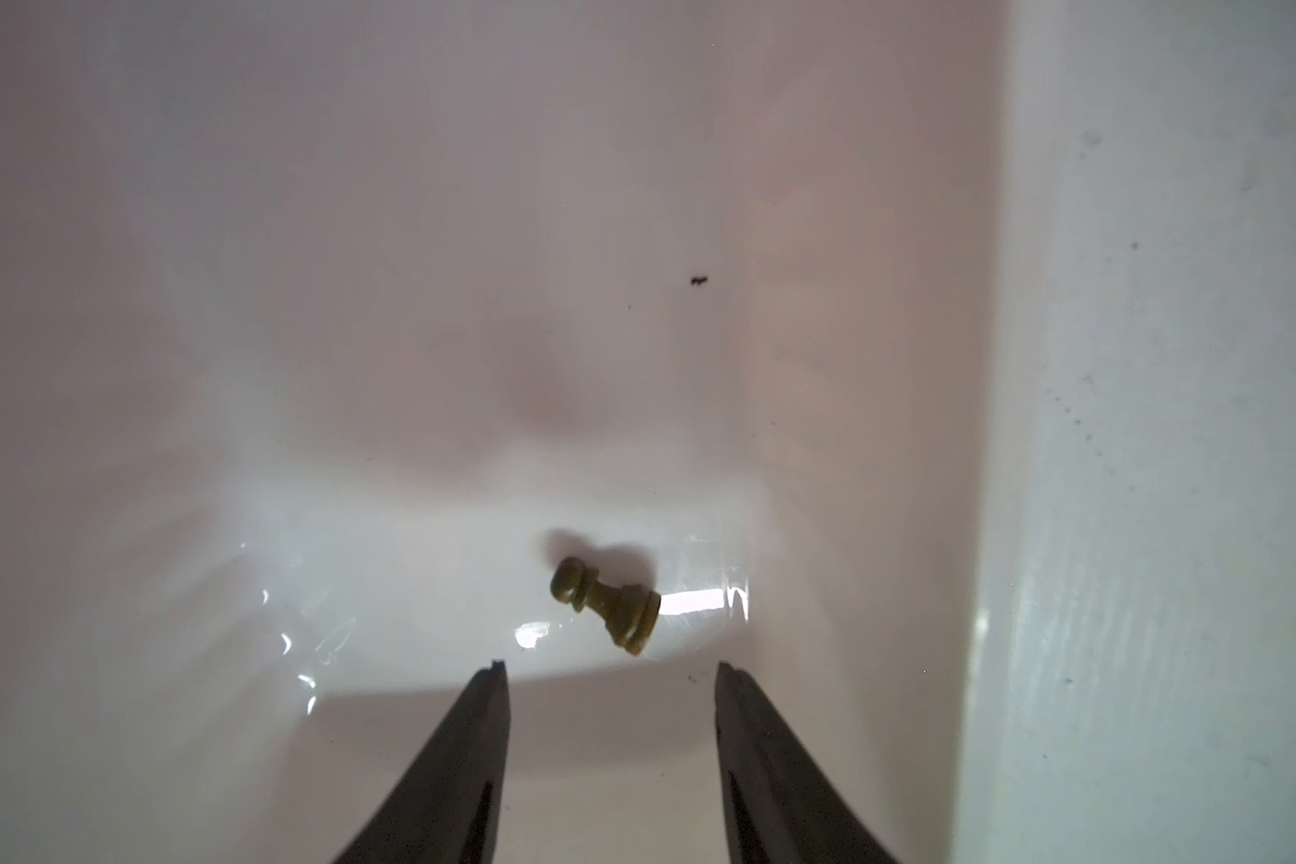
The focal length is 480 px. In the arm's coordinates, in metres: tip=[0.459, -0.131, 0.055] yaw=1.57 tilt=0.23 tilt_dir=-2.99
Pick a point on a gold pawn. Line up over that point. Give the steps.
Gold pawn: pixel (631, 604)
Spot straight below the gripper: (611, 600)
Offset right in the picture ~ 0.005 m
Offset up in the picture ~ 0.000 m
Picture right, in the arm's axes = (cos(yaw), sin(yaw)) = (cos(1.57), sin(1.57)) = (0.001, 1.000)
Picture up, in the arm's axes = (-sin(yaw), cos(yaw)) = (-1.000, 0.001)
Move = offset right * picture right + offset up * picture up = 0.005 * (0.001, 1.000) + 0.000 * (-1.000, 0.001) = (0.000, 0.005) m
New position = tip + move = (0.459, -0.131) + (0.000, 0.005) = (0.459, -0.126) m
Length of the move = sqrt(0.000**2 + 0.005**2) = 0.005 m
Lined up before moving (within 0.02 m)? 0.005 < 0.02, so yes
